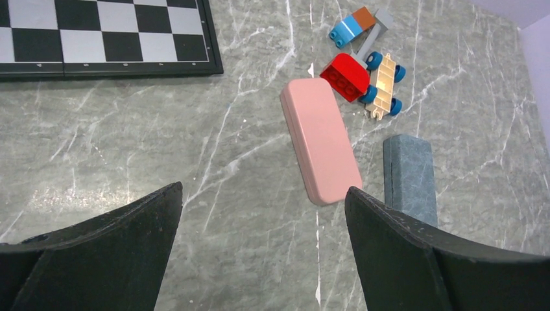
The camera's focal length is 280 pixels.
Question: depth of the surface at (483, 28)
(Unit: centimeters) No need to be exact.
Answer: 64

Question: which is nearer, the surface at (433, 193) or the surface at (42, 122)
Answer: surface at (42, 122)

Question: Measure the straight-line distance from the surface at (483, 28) to the surface at (42, 122). (Unit: centimeters) No need to be exact.
Answer: 84

Question: How far is the surface at (335, 87) from where the picture was taken in centimeters? No need to be exact.
Answer: 42

Question: Which is farther from the spot the photo was taken from, the surface at (389, 26) or the surface at (125, 43)?
Answer: surface at (389, 26)

Question: Would you say the surface at (261, 249) lies more than 20 centimeters from where the camera is? Write 1 for yes and 0 for no.
Answer: 1

Question: How far are the surface at (389, 26) and the surface at (335, 87) from each other in centimeters? No need to be exact.
Answer: 15

